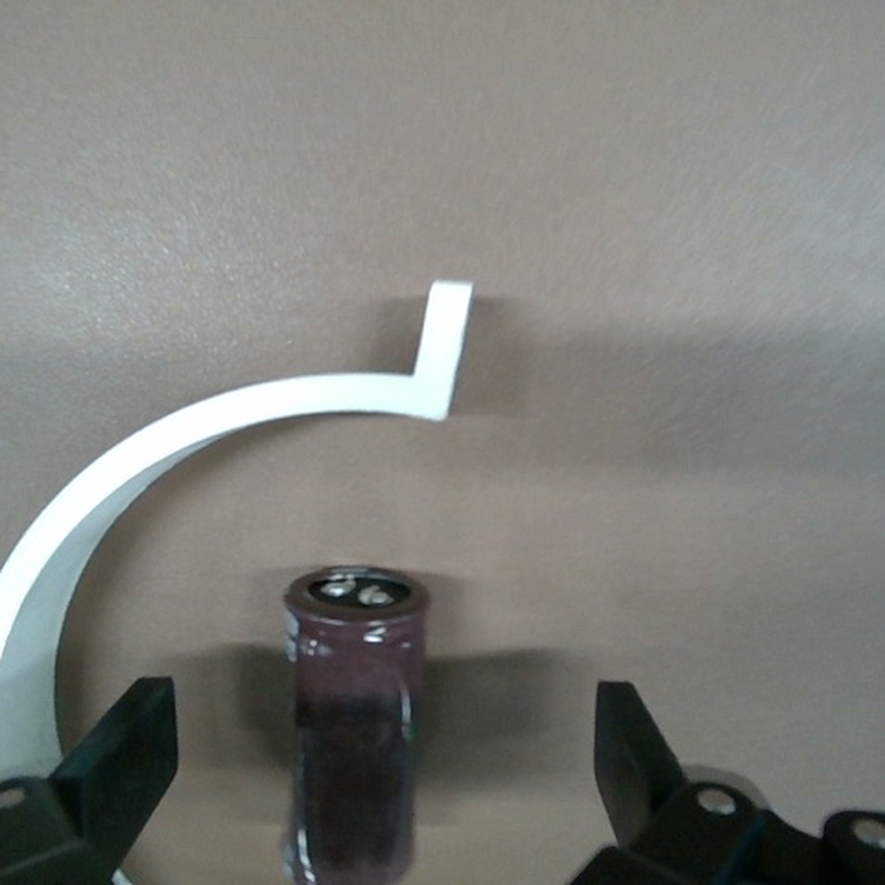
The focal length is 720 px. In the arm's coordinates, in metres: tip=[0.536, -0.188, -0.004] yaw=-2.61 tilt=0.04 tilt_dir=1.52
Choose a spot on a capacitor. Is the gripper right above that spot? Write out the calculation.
Capacitor: pixel (354, 721)
Going straight down, the gripper lands at: (385, 720)
Error right in the picture ~ -0.003 m
Error up in the picture ~ 0.013 m
Picture right, in the arm's axes = (cos(yaw), sin(yaw)) = (cos(-2.61), sin(-2.61)) = (-0.862, -0.507)
Picture up, in the arm's axes = (-sin(yaw), cos(yaw)) = (0.507, -0.862)
Move = error right * picture right + error up * picture up = -0.003 * (-0.862, -0.507) + 0.013 * (0.507, -0.862) = (0.009, -0.010) m
Target = tip + move = (0.536, -0.188) + (0.009, -0.010) = (0.545, -0.198) m
Distance to move = sqrt(0.009**2 + (-0.010)**2) = 0.013 m
Lined up (within 0.02 m)? 0.013 < 0.02, so yes
